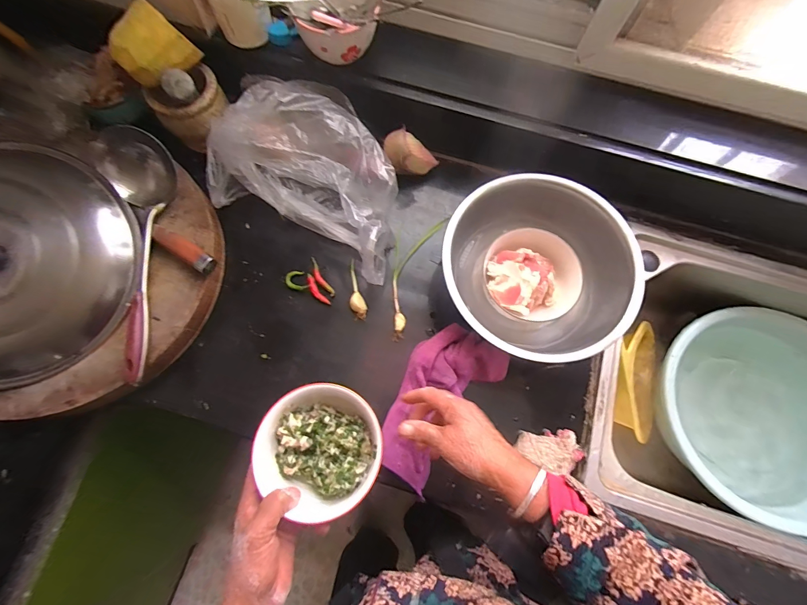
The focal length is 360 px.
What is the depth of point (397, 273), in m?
0.560
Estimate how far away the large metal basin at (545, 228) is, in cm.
52.4
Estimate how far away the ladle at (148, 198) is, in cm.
48.0
